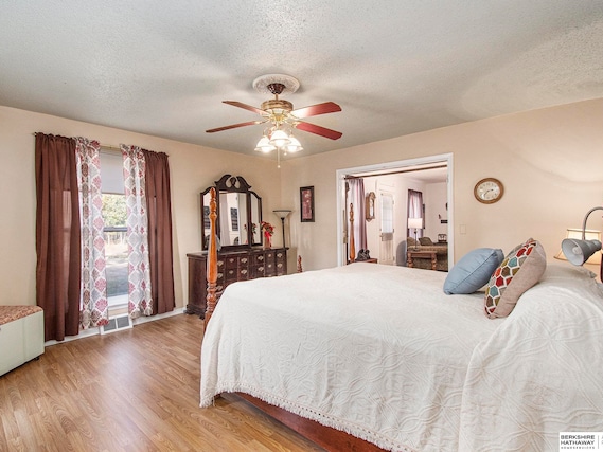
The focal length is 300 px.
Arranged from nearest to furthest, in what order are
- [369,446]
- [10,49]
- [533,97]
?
[369,446] < [10,49] < [533,97]

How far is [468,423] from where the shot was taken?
1.11 meters

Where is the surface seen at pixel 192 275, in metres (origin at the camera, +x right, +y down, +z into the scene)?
(-1.58, 0.72, 4.36)

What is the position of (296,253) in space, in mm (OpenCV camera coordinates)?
(-103, 515, 5675)

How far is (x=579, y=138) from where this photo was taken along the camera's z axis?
307 cm

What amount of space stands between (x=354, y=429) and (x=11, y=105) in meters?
4.08

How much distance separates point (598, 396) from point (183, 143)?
4680 millimetres

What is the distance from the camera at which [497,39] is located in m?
1.98

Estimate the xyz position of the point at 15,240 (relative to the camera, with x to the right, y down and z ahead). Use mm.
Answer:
(-2930, 151, 3056)

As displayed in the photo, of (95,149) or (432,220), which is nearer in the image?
(95,149)

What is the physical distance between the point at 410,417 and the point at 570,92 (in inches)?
129

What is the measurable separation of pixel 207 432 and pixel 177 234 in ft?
9.82

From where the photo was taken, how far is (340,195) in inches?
197

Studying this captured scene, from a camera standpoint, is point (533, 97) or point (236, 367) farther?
point (533, 97)

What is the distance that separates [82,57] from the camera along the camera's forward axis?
210 cm

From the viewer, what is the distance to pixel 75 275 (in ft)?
10.9

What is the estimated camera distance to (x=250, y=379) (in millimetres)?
1942

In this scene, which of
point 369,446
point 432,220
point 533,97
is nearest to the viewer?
point 369,446

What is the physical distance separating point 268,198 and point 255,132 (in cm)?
183

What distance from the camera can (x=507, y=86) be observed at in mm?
2682

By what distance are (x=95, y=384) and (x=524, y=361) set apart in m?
2.89

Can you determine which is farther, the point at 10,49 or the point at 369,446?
the point at 10,49

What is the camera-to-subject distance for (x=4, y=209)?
9.84ft
